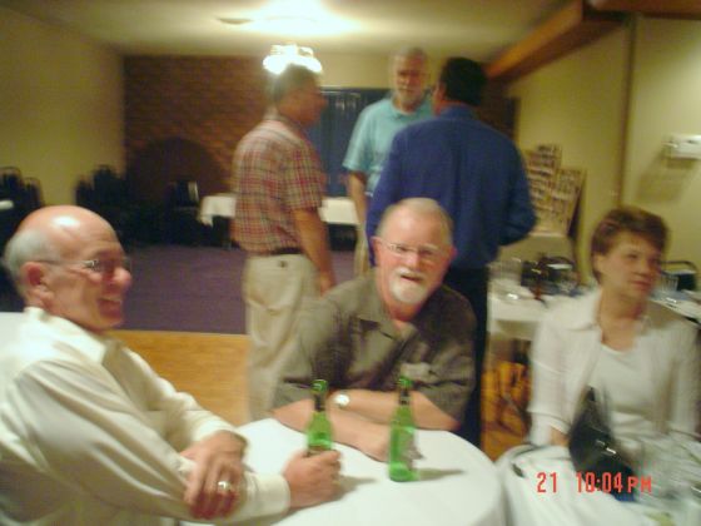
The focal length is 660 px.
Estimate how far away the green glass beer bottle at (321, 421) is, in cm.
135.8
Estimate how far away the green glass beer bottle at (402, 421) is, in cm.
133.3
